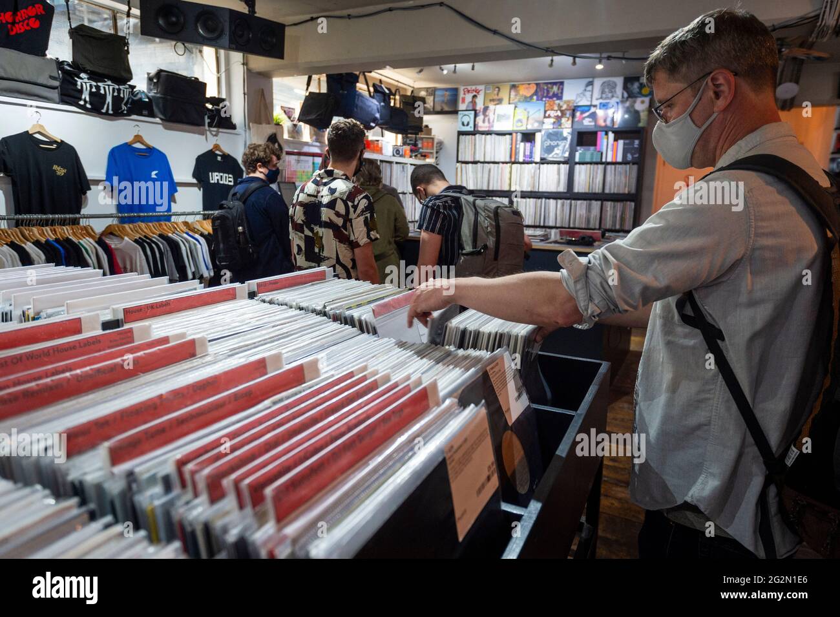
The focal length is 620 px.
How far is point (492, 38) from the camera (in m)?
3.760
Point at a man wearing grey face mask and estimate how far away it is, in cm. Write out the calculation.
Pixel: (728, 286)
Opposite edges: (691, 555), (711, 13)
Size in the image = √((711 - 691)² + (555 - 13)²) = 542 px
Real size ≈ 91.8 cm
Depth = focal length · real size / size in the image = 620 · 91.8 / 542 = 105.0 cm
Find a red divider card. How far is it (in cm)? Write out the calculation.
Pixel: (165, 404)
Opposite edges: (68, 442), (282, 358)
Size in the image = √((282 - 68)² + (442 - 358)²) = 230 px
Real size ≈ 26.0 cm
Depth = focal length · real size / size in the image = 620 · 26.0 / 230 = 70.1 cm
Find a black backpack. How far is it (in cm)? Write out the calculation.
Pixel: (234, 230)
Opposite edges: (230, 269), (236, 187)
Size in the image = √((236 - 230)² + (269 - 187)²) = 82 px
Real size ≈ 41.7 cm
Depth = focal length · real size / size in the image = 620 · 41.7 / 82 = 315.3 cm
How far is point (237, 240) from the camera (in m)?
3.144
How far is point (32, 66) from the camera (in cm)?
309.7
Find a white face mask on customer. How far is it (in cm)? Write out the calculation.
Pixel: (680, 136)
Opposite edges: (665, 161), (705, 82)
Size in the image = √((705 - 665)² + (161 - 82)²) = 89 px
Real size ≈ 17.2 cm
Depth = focal length · real size / size in the image = 620 · 17.2 / 89 = 119.8 cm
